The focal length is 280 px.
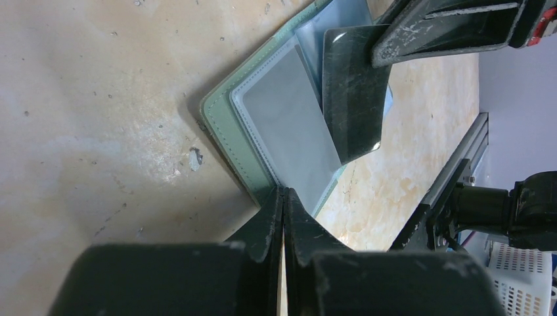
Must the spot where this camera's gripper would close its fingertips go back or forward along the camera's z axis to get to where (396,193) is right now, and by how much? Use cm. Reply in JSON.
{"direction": "forward", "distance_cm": 13.1}

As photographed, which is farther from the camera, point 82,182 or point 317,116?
point 317,116

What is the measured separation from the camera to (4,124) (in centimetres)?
7.8

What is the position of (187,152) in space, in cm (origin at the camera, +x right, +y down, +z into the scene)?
(-4.0, -0.2, 11.8)

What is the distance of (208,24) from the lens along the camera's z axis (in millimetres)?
121

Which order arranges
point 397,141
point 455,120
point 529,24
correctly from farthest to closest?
point 455,120, point 397,141, point 529,24

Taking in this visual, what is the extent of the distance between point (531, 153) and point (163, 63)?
2.469ft

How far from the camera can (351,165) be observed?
213mm

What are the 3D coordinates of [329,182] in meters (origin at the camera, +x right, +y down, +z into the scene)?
(0.029, 0.015, 0.179)

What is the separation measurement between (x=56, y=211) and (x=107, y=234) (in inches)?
0.68

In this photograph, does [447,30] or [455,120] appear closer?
[447,30]

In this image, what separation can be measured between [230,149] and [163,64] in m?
0.043

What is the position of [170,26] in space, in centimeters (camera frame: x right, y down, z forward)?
(-4.4, -5.1, 10.9)

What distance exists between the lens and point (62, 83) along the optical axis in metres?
0.086

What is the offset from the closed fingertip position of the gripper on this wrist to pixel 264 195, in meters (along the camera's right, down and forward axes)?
(-0.009, 0.000, -0.007)

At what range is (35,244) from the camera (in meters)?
0.084

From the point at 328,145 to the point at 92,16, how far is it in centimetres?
12.9

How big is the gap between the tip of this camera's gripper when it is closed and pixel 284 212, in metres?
0.038

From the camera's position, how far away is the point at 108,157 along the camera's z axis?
9.7 centimetres

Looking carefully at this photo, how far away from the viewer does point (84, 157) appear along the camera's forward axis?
0.302 ft

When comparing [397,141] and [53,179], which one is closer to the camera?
[53,179]

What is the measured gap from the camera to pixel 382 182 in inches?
10.04

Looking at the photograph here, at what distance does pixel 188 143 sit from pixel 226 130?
17mm

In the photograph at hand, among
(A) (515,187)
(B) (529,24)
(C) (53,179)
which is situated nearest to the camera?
(C) (53,179)

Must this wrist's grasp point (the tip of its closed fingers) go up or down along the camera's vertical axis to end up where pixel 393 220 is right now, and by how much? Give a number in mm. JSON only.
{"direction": "down", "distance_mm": 41}

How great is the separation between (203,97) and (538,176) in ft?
1.372

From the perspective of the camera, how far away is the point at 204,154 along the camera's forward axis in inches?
4.88
